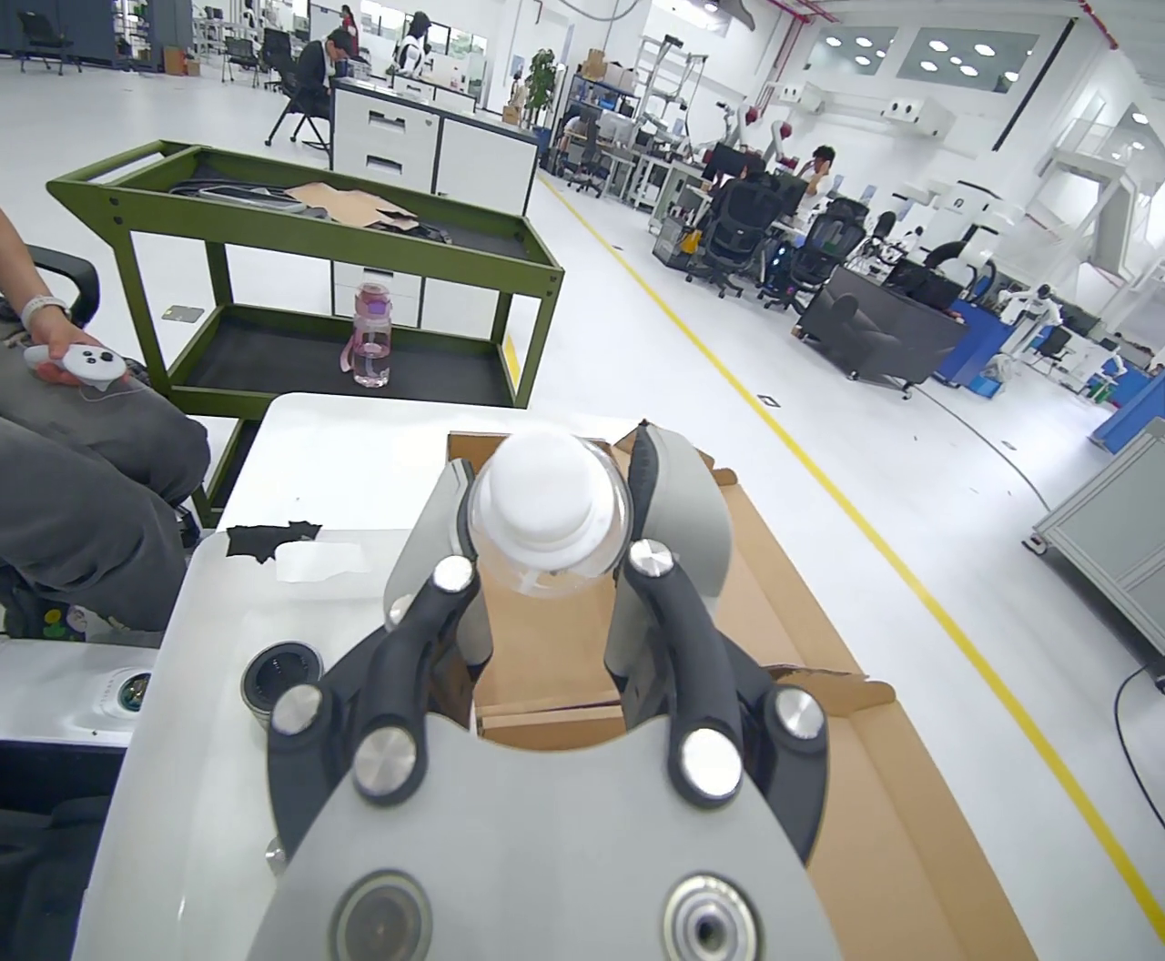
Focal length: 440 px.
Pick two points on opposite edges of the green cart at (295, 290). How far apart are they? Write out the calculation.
True span: about 71.8 cm
Edge pixels: (141, 347), (501, 214)
Span in pixels = sqrt((501 - 141)^2 + (347 - 214)^2) = 384 px
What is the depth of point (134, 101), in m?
3.44
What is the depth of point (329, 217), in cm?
72.9
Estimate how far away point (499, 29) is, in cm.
499.5
